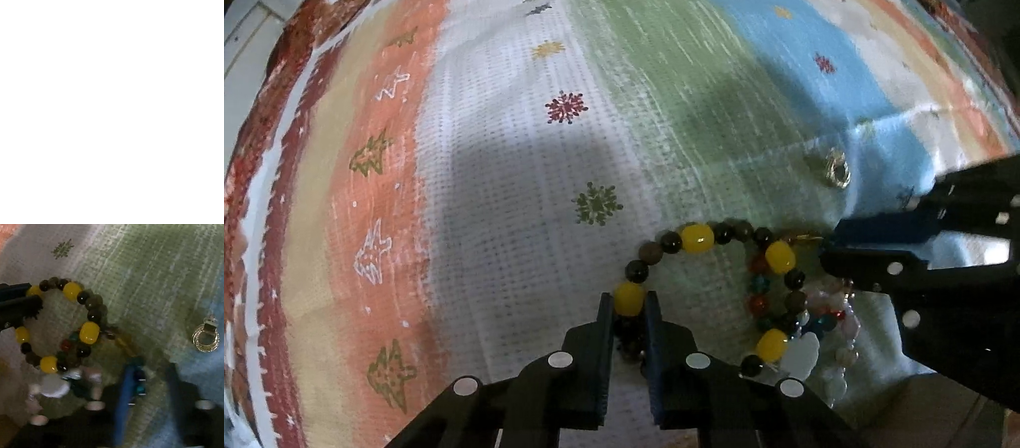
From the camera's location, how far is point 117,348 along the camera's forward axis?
126 millimetres

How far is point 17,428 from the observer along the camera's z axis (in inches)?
5.50

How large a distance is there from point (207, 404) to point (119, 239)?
13.3 cm

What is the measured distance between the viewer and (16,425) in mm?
142

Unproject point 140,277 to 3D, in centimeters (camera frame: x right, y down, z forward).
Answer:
(1.9, -4.2, 12.8)

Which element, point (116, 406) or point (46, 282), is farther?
point (46, 282)

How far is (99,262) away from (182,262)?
6.3cm

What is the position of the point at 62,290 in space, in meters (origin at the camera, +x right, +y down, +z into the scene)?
(-0.041, -0.035, 0.142)

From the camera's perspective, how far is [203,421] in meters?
0.064

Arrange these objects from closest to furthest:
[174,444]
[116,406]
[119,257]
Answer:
[116,406] → [174,444] → [119,257]

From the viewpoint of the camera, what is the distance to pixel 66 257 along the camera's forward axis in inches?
5.80

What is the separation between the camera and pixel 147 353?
120 millimetres

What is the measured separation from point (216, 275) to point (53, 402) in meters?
0.154

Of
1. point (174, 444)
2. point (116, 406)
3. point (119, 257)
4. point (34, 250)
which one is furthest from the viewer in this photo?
point (34, 250)

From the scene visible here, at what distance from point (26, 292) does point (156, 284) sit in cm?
10.7

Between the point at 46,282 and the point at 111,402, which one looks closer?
the point at 111,402

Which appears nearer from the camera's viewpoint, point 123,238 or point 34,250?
point 123,238

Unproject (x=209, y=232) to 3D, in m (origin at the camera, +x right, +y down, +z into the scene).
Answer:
(0.075, -0.084, 0.117)

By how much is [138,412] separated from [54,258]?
14.1cm

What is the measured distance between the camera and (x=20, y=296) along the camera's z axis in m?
0.142

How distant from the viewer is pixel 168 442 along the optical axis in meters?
0.106

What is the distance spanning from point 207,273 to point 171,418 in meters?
0.103

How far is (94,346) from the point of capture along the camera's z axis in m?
0.130
